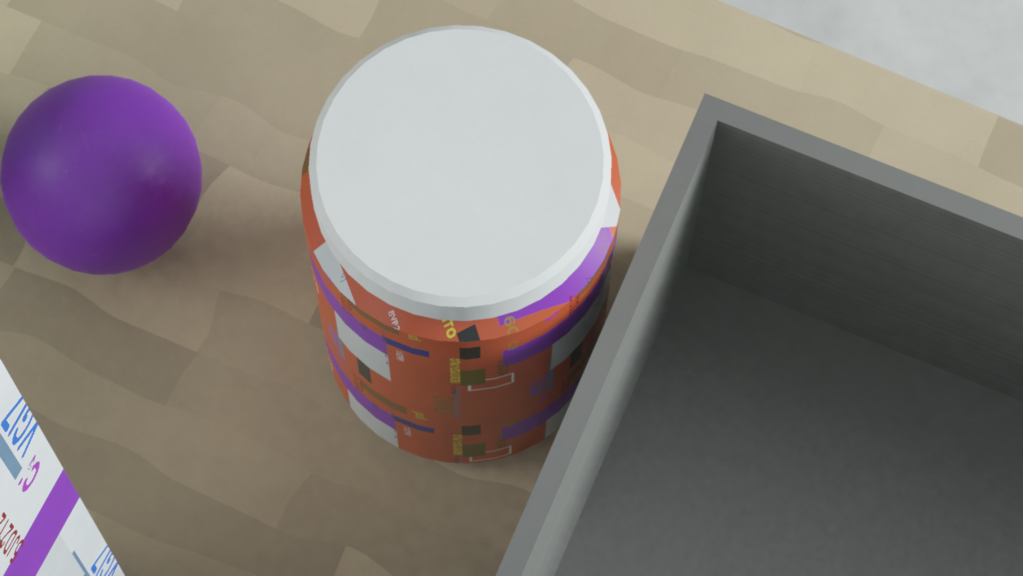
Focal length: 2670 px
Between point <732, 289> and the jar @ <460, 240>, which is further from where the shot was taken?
point <732, 289>
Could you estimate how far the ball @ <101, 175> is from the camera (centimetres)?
76.6
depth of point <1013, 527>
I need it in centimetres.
79.1
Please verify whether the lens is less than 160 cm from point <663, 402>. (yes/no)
Yes
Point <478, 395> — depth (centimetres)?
72.7
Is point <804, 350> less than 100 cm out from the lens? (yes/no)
Yes
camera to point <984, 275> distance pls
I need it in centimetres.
72.8
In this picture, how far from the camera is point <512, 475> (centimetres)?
79.8
